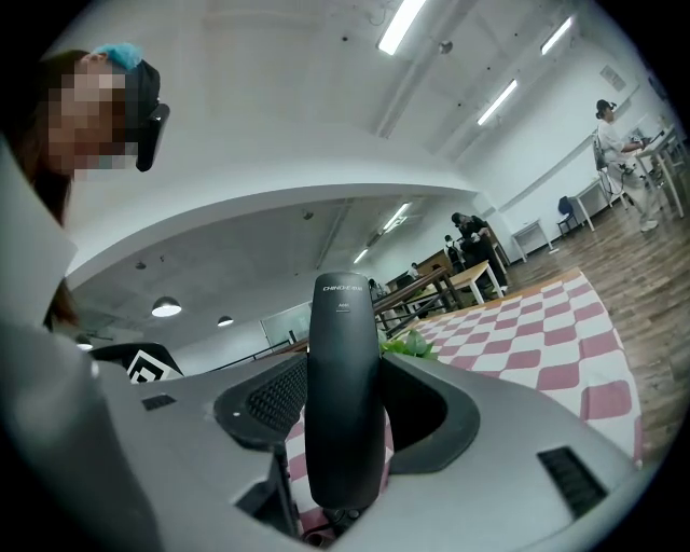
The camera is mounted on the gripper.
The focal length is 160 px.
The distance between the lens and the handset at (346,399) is 0.10 metres.
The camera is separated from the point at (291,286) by 5.60 metres.
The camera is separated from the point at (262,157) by 1.31 metres.
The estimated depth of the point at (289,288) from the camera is 5.55 metres.
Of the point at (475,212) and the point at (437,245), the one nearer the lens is the point at (475,212).
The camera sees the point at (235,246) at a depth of 3.30 metres.
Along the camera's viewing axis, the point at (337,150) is 1.75 metres out.
